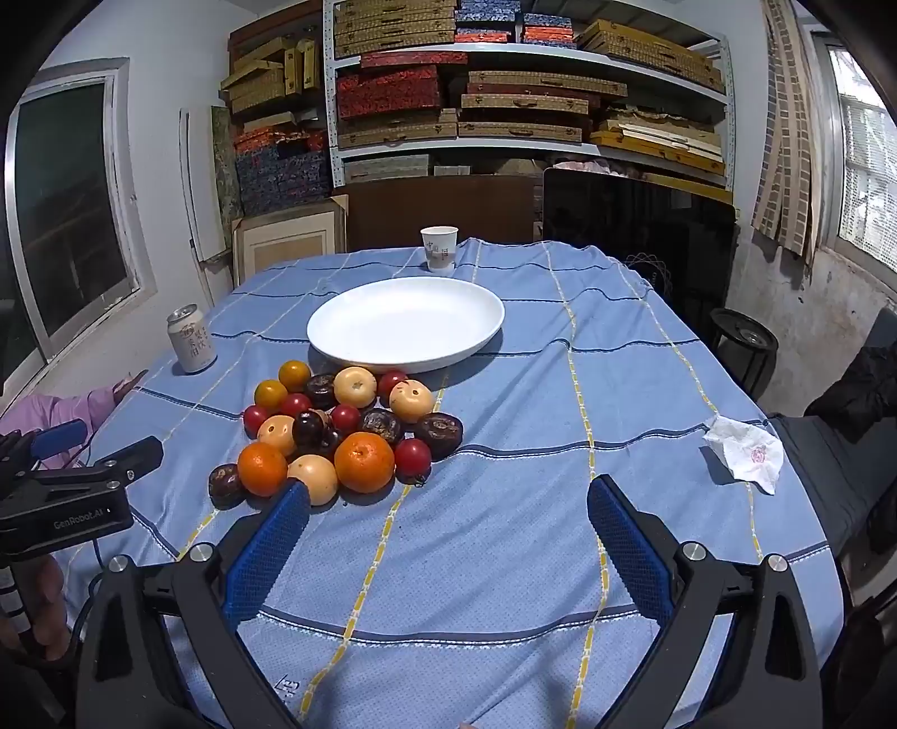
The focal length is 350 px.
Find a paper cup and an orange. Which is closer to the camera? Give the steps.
Paper cup: pixel (440, 239), depth ≈ 61.7 cm
Orange: pixel (363, 459), depth ≈ 24.3 cm
Depths: 24.3 < 61.7
Closer to the camera: orange
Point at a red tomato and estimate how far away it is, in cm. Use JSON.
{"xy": [343, 416], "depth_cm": 30.1}
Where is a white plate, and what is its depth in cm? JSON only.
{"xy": [409, 325], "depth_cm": 46.8}
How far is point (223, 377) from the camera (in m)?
0.399
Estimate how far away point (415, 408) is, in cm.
30.8
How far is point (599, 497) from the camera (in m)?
0.099
